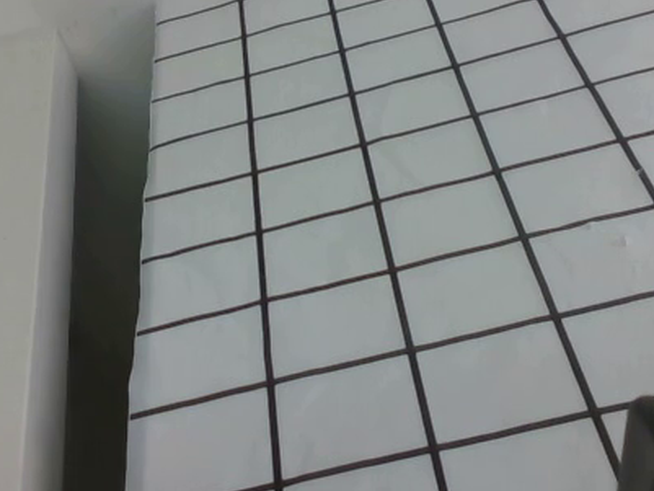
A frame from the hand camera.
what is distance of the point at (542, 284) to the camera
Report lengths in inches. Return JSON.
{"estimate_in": 13.3}
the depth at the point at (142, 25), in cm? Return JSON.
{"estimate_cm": 57.5}
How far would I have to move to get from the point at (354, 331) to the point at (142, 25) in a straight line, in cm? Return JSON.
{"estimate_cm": 30.5}
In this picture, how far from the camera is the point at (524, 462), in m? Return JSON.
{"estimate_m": 0.291}
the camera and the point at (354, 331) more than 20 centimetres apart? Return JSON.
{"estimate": true}
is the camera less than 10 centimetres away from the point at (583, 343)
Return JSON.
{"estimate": false}
